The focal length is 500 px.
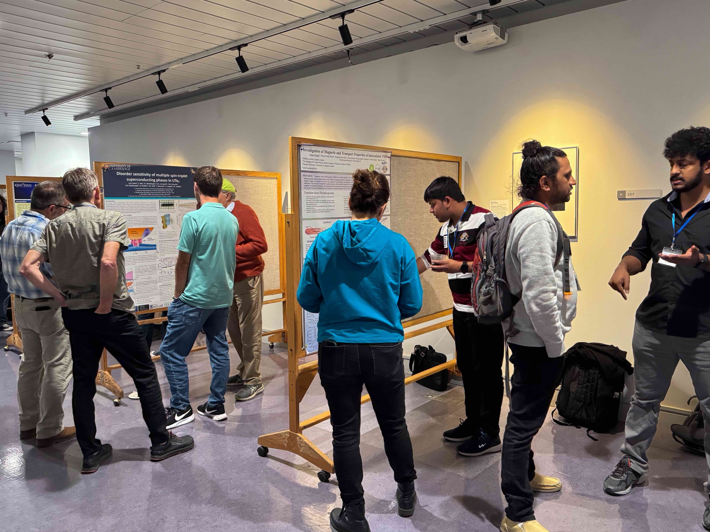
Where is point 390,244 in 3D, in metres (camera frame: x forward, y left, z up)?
(2.03, -0.14, 0.09)

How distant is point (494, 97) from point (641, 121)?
109cm

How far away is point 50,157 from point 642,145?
32.8ft

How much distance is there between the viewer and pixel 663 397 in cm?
245

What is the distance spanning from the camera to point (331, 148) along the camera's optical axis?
2811mm

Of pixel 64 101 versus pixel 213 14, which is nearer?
pixel 213 14

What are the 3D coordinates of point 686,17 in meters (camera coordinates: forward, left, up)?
(3.20, -2.11, 1.58)

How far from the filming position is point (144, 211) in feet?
12.9

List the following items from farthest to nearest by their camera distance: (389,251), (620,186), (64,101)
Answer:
(64,101) → (620,186) → (389,251)

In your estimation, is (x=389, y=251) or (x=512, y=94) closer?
(x=389, y=251)

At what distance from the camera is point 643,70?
3385mm

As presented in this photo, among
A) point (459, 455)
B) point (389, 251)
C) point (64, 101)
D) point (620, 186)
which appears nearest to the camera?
point (389, 251)

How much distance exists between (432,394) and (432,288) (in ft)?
3.12

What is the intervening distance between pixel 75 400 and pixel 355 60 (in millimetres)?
3865

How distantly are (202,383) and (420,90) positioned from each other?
10.4 feet

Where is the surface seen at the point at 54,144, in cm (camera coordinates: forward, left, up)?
(957, 578, 235)

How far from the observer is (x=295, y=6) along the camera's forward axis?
374cm

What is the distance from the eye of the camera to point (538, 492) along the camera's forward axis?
2.54 meters

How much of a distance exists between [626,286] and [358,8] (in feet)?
9.06

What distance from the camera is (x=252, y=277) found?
4018mm

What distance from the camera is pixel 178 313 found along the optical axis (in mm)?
3170

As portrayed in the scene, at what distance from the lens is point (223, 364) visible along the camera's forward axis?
3.44 meters

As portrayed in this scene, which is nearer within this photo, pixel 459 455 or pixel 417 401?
pixel 459 455
